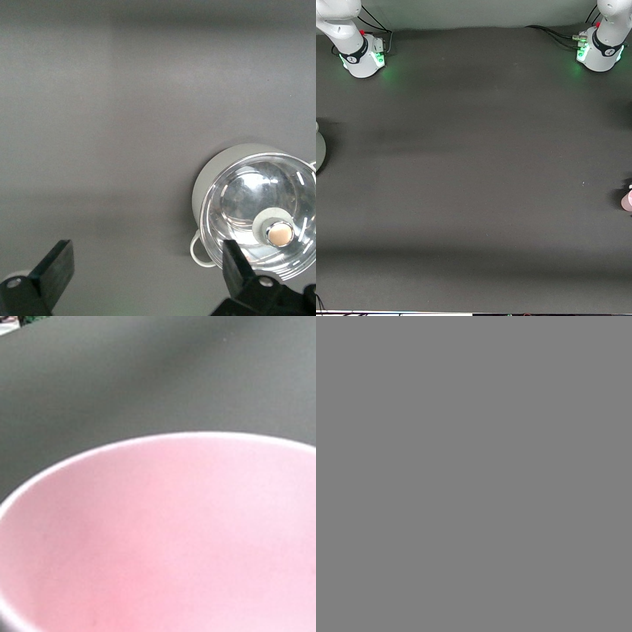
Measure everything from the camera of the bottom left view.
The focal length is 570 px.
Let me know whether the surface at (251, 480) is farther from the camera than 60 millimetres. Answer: yes
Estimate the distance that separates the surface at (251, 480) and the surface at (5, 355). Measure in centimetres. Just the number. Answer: 42.8
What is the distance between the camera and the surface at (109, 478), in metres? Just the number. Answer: 0.129
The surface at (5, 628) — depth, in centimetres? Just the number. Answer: 8.5
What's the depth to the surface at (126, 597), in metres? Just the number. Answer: 0.141
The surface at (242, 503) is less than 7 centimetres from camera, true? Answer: no
